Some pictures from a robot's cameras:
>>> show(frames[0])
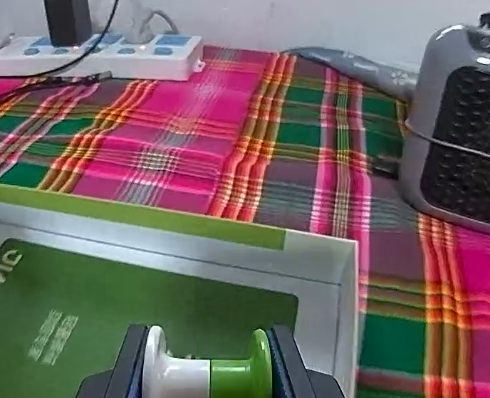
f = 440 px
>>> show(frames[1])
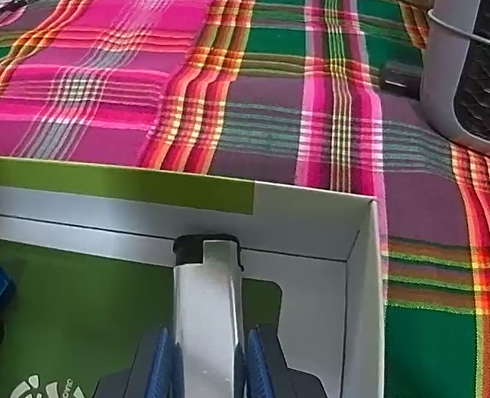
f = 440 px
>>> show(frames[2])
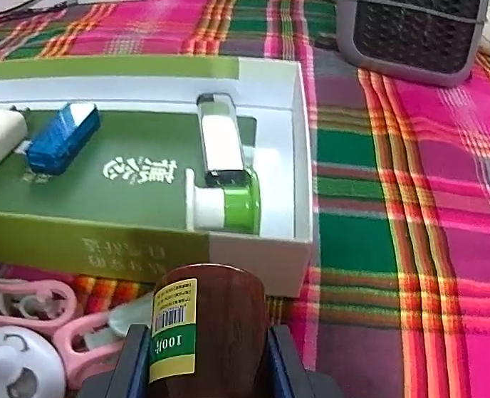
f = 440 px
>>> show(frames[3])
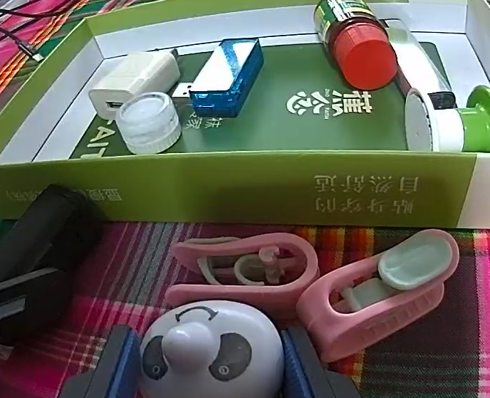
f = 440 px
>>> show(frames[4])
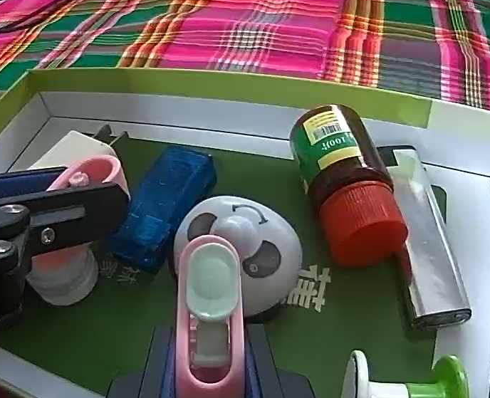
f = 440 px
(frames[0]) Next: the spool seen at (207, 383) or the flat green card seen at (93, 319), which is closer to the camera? The spool.
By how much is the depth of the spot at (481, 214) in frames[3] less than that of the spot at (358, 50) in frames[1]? 12.7 cm.
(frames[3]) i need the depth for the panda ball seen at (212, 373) 10.3 cm.
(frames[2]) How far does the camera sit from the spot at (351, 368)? 15.8 cm.
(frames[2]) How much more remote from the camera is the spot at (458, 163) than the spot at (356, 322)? 8.4 cm.
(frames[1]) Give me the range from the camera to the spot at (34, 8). 30.8 cm.
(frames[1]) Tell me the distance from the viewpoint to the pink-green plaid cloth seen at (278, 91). 21.7 cm.
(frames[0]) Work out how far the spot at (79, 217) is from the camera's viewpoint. 24.6 cm.
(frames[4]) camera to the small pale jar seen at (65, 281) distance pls 14.7 cm.
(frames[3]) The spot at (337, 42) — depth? 19.2 cm.
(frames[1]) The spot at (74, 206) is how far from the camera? 15.1 cm.
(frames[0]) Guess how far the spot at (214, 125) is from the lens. 37.4 cm.
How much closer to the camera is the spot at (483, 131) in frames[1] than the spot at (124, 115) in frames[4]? 3.6 cm.
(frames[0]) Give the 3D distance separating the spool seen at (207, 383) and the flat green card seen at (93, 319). 13.7 cm.
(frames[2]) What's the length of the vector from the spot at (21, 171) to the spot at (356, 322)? 19.5 cm.
